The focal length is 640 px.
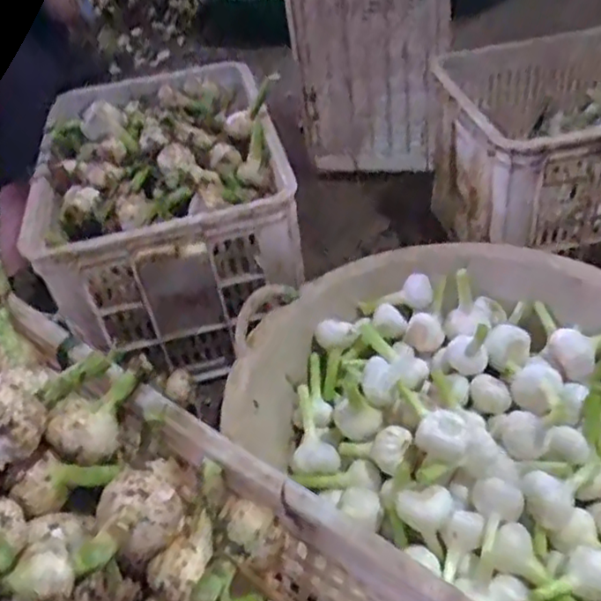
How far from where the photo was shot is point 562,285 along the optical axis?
0.807 meters

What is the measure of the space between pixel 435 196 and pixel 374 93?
0.761 ft

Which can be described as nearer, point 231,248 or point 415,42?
point 231,248

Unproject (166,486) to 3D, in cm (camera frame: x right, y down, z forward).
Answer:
(-9.2, 12.8, 43.6)

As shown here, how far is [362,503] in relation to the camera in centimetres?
67.5

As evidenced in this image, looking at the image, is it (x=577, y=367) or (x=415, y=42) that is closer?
(x=577, y=367)

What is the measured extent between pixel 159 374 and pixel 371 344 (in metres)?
0.302

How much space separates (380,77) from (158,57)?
0.922m

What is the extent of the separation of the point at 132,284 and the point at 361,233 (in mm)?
542

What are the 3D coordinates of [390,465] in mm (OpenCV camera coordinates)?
(96, 176, 677)

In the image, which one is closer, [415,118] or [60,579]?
[60,579]

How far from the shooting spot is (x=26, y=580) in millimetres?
390

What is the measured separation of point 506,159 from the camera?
0.826 meters

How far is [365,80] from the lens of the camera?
45.47 inches

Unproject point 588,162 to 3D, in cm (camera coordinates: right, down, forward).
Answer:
(37.8, -18.1, 83.5)

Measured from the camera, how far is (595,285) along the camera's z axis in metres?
0.786

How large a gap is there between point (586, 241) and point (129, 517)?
30.11 inches

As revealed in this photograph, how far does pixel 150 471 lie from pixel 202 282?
0.418 m

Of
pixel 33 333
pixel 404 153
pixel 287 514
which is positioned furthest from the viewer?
pixel 404 153

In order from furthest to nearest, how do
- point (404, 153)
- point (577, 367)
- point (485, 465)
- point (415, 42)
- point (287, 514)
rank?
point (404, 153)
point (415, 42)
point (577, 367)
point (485, 465)
point (287, 514)

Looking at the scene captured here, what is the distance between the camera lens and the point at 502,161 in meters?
0.835

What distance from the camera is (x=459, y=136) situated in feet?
3.160

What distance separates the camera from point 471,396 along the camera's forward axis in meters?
0.740
